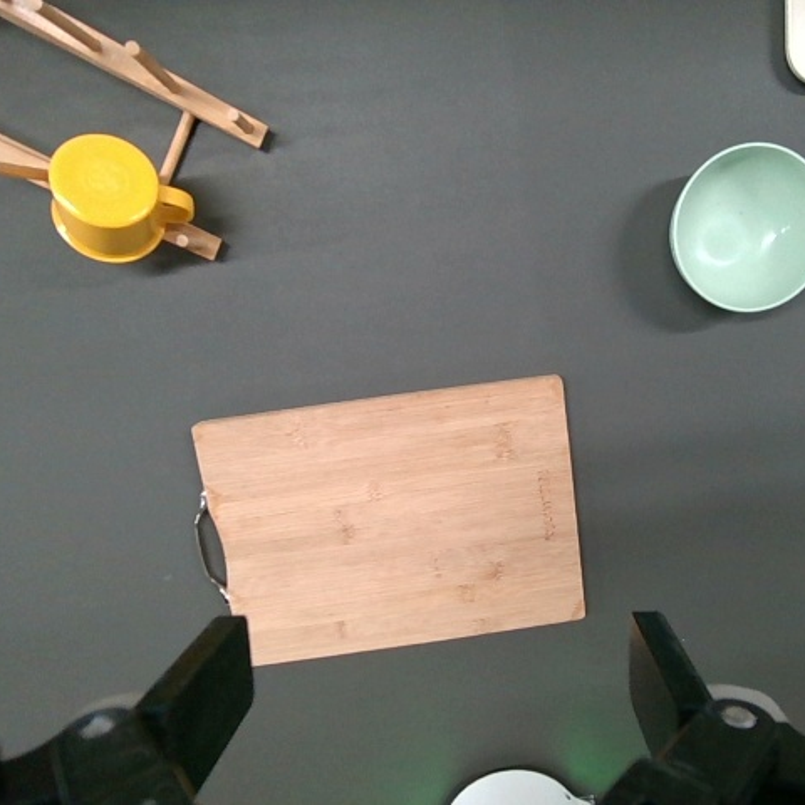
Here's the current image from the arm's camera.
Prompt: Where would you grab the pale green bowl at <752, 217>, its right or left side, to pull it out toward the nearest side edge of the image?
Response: right

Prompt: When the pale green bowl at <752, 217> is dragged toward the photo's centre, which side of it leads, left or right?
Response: left

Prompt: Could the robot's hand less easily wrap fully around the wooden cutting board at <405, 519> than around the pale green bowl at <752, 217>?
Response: yes

